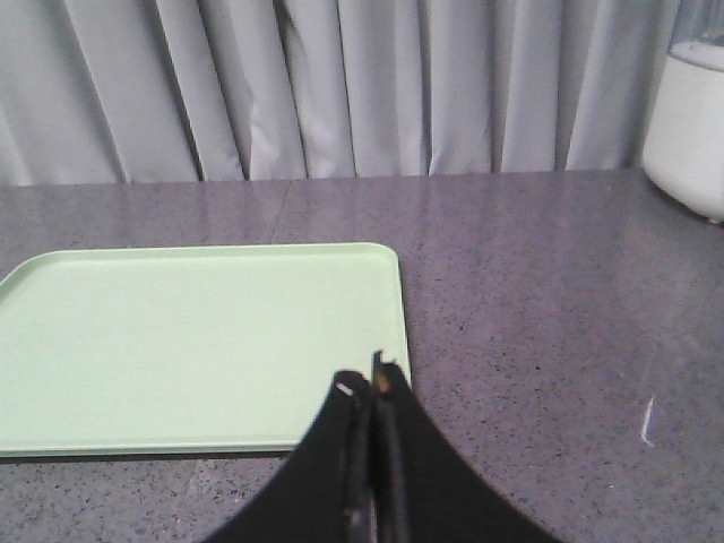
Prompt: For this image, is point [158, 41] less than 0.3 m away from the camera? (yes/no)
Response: no

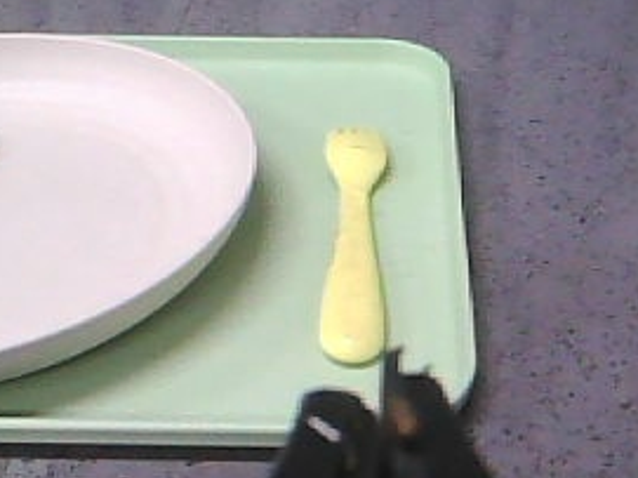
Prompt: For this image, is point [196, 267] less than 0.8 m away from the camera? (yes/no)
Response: yes

